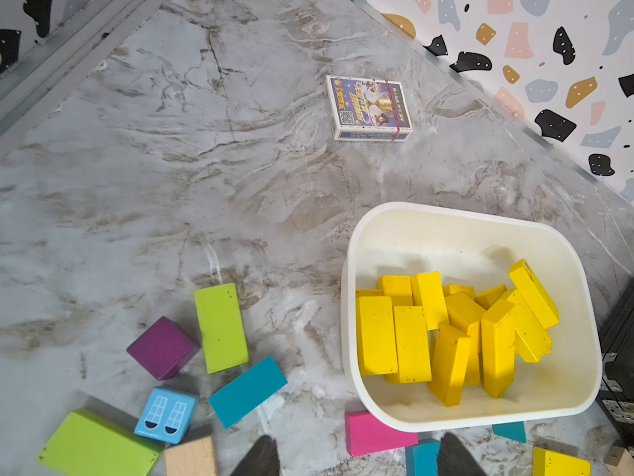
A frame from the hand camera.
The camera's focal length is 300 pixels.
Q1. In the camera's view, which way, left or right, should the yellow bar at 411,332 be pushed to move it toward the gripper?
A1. left

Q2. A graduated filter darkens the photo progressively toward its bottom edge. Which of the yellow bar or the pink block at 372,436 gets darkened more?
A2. the pink block

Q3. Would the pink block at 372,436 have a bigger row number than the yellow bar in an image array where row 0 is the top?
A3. yes

